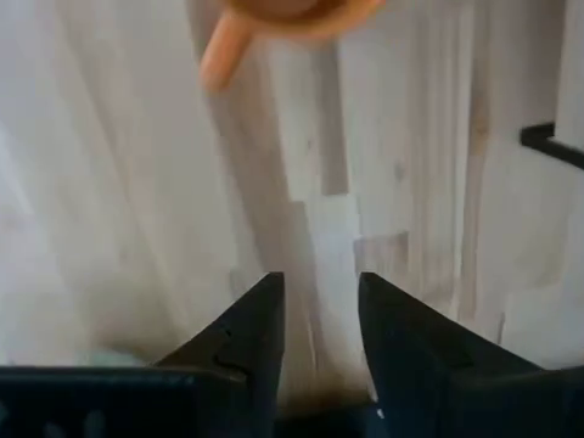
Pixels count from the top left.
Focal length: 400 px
How far is the orange mug at pixel (x=319, y=23) beyond where the jaws currently end, along the gripper axis? Measure in centimeters. Answer: 8.2 cm
wrist view, how much up or down to line the jaws with the orange mug at pixel (x=319, y=23)? Measure in centimeters. Answer: 7.7 cm up
